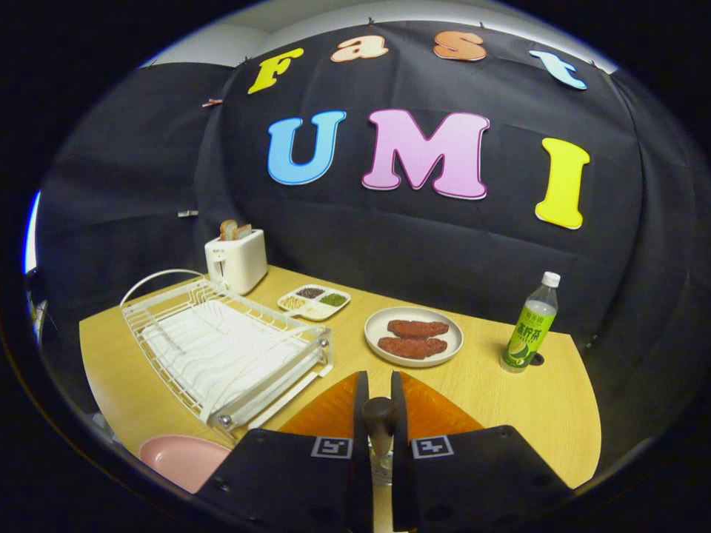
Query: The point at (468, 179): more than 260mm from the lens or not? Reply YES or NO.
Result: YES
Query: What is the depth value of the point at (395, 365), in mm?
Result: 390
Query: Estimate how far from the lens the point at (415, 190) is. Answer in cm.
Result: 60.1
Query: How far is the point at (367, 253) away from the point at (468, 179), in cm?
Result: 37.1
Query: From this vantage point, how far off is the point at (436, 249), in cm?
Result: 62.5
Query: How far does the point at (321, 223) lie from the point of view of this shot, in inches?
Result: 29.1
